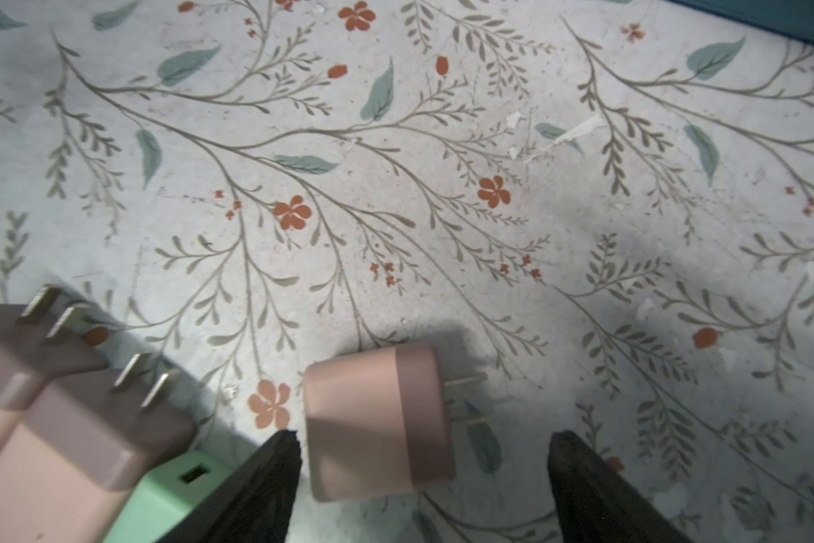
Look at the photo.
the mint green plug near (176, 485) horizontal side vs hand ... left
